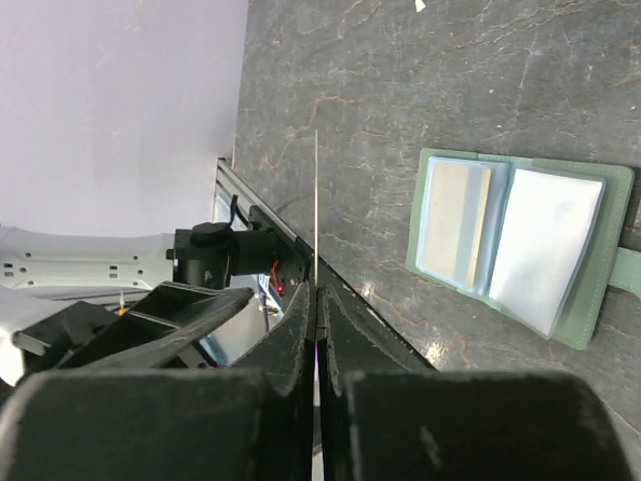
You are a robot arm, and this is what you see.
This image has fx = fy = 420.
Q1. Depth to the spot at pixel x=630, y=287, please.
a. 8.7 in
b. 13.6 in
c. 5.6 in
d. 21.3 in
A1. a.

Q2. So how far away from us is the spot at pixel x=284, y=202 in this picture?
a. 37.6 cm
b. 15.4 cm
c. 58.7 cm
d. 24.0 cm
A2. c.

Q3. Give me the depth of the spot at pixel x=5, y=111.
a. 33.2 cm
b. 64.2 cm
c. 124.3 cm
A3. b.

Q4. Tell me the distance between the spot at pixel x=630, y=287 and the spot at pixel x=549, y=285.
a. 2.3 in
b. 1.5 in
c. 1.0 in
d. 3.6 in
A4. b.

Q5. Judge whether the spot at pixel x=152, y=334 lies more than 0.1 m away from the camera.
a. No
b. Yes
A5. b.

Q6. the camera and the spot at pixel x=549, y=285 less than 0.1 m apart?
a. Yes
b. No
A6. b.

